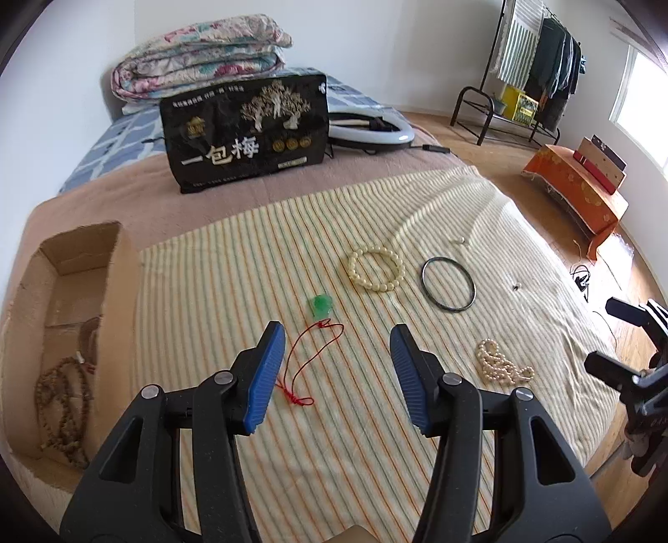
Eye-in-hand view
Operator: Does the camera see pixel (177, 250) from a shorter distance than pixel (159, 182)? Return a boolean.
Robot: true
Operator: Does the camera see pixel (196, 367) from a shorter distance than pixel (480, 360)? Return a boolean.
Robot: true
Operator: Does the camera see pixel (431, 224) from a shorter distance than pixel (375, 404)? Return a boolean.
Robot: false
Operator: how far between pixel (375, 404) and pixel (373, 374)
Round it. Reply in plain English.
Robot: They're about 1 in apart.
Operator: How far into the scene is pixel (373, 374), counting from the camera? Round it. Reply in plain English.
Robot: Around 8 in.
Operator: I'd like to know the distance between pixel (159, 182) and pixel (431, 224). Round it. Reply in plain English.
Robot: 17 in
